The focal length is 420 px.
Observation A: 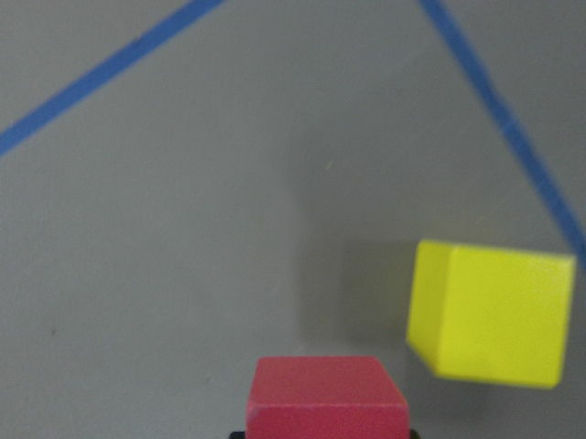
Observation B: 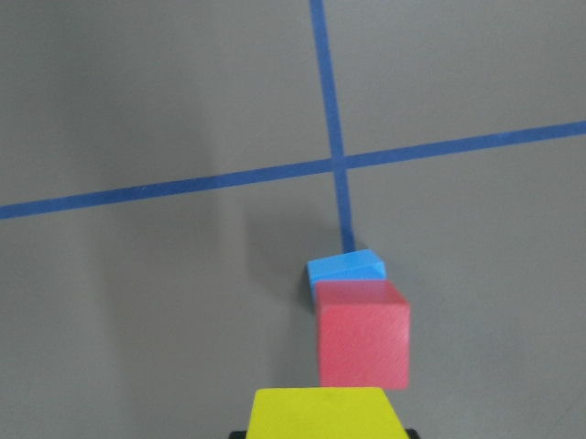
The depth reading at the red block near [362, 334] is 24.0 cm.
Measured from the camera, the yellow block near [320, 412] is 14.2 cm away.
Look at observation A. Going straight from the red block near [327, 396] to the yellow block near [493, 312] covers 7.7 cm.
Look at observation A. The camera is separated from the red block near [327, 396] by 14.1 cm.
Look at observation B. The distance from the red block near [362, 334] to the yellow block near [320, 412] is 10.2 cm.
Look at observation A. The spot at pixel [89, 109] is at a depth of 22.1 cm.
